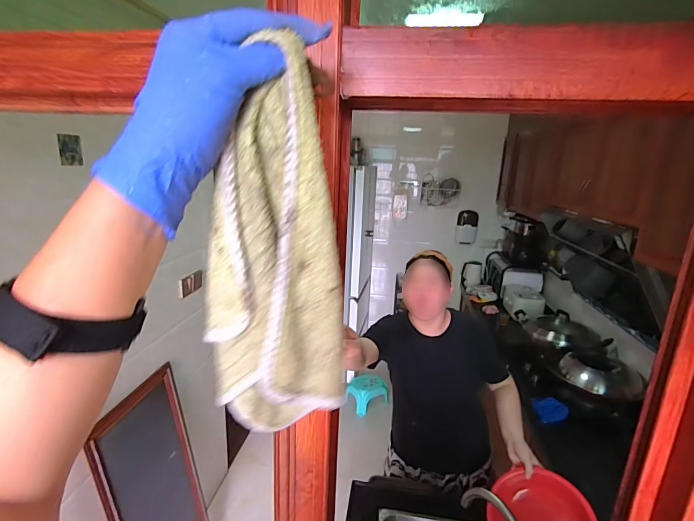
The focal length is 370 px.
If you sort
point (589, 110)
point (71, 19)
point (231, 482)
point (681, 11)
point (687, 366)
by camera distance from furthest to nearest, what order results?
1. point (231, 482)
2. point (589, 110)
3. point (681, 11)
4. point (71, 19)
5. point (687, 366)

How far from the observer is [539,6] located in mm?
1327

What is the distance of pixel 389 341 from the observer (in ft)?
4.71

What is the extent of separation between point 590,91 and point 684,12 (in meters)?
1.30

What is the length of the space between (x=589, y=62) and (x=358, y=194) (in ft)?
8.63

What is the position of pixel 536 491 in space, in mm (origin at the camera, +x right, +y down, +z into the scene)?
(584, 711, 1146)

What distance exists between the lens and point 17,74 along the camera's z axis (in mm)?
379

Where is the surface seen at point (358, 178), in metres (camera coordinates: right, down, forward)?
(0.090, -0.634, 2.879)

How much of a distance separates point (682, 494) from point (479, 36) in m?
0.52

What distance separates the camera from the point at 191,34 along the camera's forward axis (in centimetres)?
21.5

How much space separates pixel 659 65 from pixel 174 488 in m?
1.97

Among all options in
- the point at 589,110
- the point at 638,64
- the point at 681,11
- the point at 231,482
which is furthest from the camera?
the point at 231,482

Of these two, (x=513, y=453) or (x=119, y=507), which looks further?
(x=119, y=507)

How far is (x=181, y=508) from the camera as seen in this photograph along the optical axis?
160.2cm

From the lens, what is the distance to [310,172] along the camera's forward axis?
24.6 centimetres

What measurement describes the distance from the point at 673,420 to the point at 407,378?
3.564ft

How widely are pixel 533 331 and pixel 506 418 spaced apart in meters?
1.17

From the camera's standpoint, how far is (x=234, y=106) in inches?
8.88

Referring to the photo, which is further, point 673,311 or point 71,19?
point 71,19

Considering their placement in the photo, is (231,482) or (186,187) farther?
(231,482)

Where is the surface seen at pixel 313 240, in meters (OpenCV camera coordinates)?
(-0.024, -0.014, 0.261)

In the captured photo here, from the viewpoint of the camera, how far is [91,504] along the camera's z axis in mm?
1229

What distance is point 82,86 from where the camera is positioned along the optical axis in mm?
377
